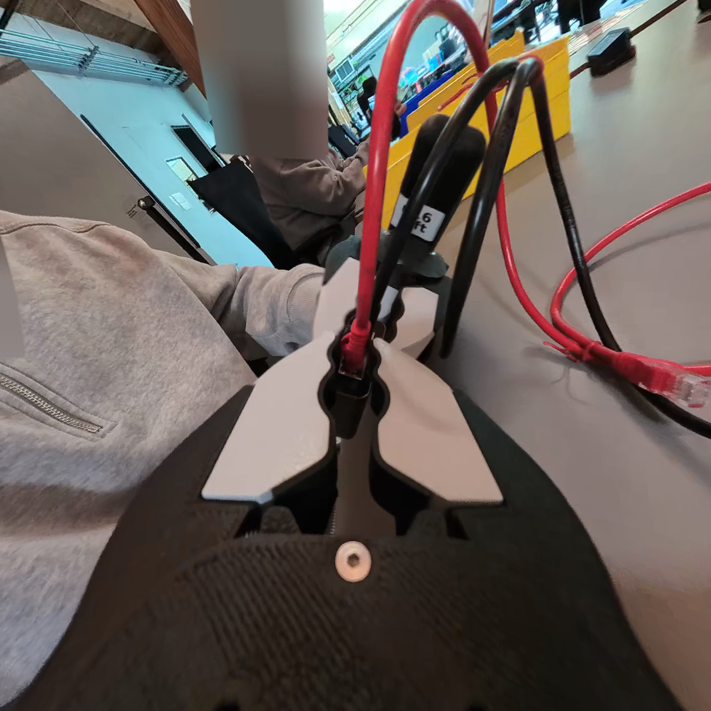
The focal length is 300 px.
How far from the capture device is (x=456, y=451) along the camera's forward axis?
7.5cm

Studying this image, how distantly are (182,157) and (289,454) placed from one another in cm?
573.6

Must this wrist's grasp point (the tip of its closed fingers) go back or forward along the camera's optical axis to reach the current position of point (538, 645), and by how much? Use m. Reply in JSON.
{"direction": "back", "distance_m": 0.104}

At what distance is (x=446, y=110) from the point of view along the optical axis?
1.762ft

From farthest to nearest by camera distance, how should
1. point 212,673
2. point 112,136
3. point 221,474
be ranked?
point 112,136
point 221,474
point 212,673

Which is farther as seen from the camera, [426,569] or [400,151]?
[400,151]

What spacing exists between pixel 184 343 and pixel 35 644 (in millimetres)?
231

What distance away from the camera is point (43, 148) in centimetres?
294.1

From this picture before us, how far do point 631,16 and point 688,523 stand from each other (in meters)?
1.052

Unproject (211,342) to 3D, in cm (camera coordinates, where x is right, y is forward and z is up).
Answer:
(-16.6, 34.3, 1.5)

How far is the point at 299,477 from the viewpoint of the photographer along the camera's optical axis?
0.223 feet

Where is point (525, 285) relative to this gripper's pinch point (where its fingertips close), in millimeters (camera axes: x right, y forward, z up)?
(145, 109, 52)

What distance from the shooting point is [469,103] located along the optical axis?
8.8cm

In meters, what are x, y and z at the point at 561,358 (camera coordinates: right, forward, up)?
(0.131, 0.190, -0.002)

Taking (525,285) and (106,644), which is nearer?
(106,644)

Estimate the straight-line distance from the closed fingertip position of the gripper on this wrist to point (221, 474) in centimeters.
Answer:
9.0

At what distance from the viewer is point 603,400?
0.160 m

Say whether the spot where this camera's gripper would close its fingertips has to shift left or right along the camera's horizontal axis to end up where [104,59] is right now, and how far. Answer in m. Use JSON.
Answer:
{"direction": "left", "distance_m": 2.884}

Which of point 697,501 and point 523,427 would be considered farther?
point 523,427

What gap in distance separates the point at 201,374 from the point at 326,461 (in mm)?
286

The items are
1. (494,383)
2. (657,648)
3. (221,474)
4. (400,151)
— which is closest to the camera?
(221,474)

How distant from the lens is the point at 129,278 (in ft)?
1.014

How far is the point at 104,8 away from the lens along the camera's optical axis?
3163 mm

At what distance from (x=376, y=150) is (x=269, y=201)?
3.936ft

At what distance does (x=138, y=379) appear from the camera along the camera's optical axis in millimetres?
267

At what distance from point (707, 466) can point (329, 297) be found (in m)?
0.188

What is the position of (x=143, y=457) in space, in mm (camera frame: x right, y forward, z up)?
(-174, 245, -84)
